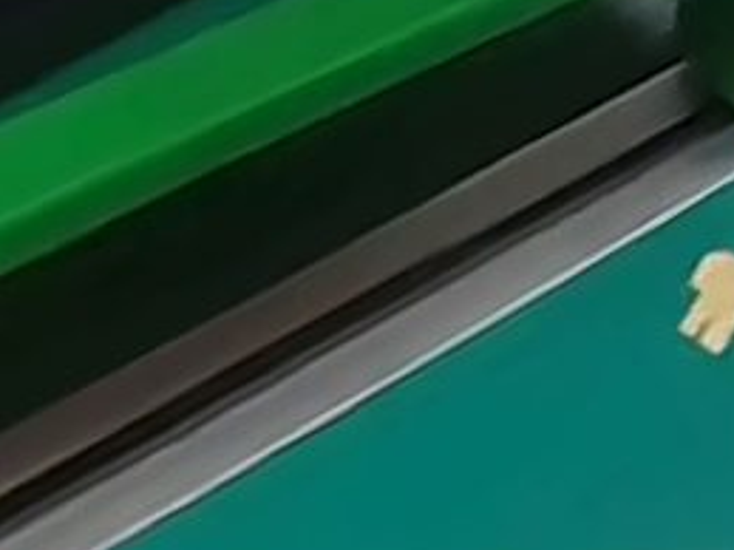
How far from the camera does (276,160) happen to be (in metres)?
0.624

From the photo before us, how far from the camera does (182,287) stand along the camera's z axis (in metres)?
0.629

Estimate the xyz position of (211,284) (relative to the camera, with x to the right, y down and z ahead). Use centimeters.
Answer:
(-5.3, 0.3, 63.0)

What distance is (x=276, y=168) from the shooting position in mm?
625

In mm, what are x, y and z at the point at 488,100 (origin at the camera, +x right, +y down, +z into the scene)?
(41, -59, 610)

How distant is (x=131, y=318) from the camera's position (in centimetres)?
62.9

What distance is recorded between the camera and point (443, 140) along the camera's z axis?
0.619 metres

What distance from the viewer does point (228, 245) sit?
627 mm

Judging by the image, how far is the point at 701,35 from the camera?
18.46 inches

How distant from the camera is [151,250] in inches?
24.61

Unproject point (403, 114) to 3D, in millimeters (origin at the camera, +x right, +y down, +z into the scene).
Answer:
(13, -55, 619)

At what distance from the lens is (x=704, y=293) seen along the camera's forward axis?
1.438 ft
